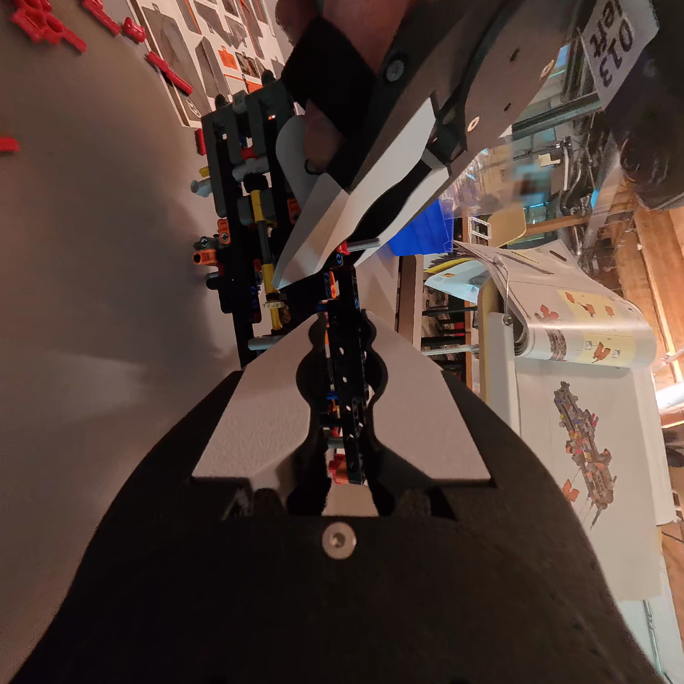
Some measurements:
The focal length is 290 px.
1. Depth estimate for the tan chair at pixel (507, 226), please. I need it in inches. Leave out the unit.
76.1
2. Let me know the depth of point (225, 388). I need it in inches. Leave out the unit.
3.4
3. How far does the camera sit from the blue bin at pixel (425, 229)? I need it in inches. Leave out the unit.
18.5
